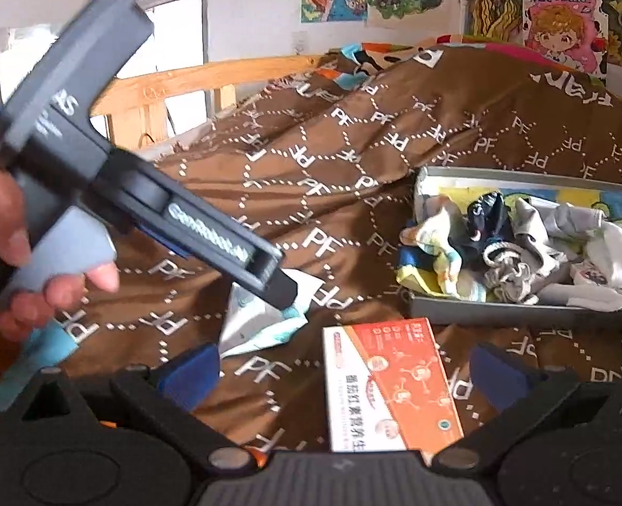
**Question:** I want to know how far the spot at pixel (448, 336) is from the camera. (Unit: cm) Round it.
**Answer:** roughly 32 cm

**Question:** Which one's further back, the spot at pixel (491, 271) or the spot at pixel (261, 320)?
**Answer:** the spot at pixel (491, 271)

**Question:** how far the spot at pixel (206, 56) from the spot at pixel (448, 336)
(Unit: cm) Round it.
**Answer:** roughly 161 cm

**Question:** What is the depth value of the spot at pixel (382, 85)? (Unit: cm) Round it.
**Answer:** roughly 64 cm

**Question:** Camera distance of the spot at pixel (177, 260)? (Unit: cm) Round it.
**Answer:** roughly 36 cm

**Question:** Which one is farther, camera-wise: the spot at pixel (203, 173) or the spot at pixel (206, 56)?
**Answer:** the spot at pixel (206, 56)

